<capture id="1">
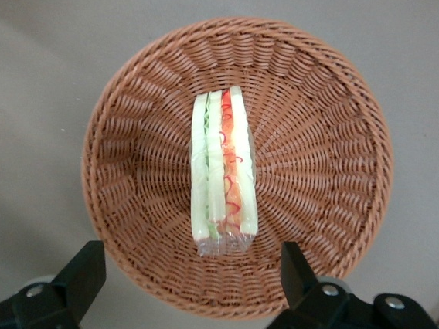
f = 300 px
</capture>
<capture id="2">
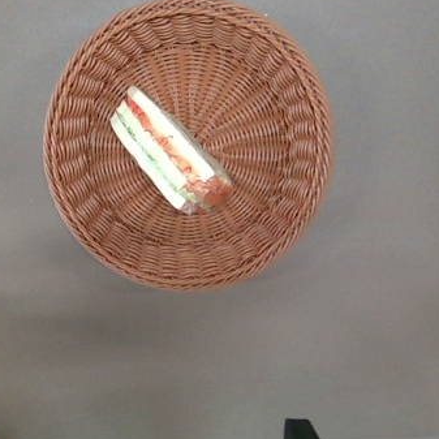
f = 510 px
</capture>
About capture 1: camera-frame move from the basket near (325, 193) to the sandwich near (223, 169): 112 mm left, 32 mm up and 90 mm back
